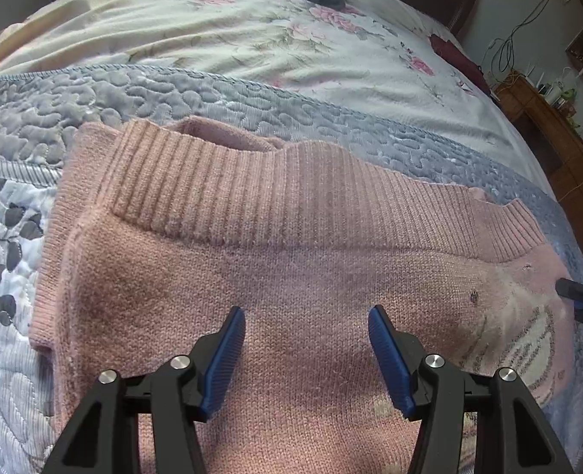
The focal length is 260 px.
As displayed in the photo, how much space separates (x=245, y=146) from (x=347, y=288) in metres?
0.13

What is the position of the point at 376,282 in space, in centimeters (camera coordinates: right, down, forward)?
(5.2, 2.8, 15.5)

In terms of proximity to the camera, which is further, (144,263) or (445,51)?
(445,51)

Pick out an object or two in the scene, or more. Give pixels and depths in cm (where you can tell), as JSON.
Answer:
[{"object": "wooden cabinet", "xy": [564, 143]}, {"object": "grey-blue quilt", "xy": [15, 387]}, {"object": "cream floral sheet", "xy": [229, 44], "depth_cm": 29.2}]

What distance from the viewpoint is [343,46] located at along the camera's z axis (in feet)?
1.38

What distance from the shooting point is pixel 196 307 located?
12.7 cm

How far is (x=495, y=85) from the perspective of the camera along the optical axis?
4.498ft

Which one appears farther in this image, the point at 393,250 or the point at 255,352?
the point at 393,250

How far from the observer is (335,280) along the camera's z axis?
0.493 feet

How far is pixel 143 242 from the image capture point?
0.12m

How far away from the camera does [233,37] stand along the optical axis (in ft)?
1.01

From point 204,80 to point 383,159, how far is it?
0.22 meters

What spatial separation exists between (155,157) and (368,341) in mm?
172

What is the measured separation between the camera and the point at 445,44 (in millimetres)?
787

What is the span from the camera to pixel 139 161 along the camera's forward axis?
138mm

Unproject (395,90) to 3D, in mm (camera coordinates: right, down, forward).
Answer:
(175, -254, 377)

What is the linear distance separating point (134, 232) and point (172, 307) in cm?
4.3

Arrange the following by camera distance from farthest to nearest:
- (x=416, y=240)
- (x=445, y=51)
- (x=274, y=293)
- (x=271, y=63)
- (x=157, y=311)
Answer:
(x=445, y=51) > (x=271, y=63) > (x=416, y=240) > (x=274, y=293) > (x=157, y=311)
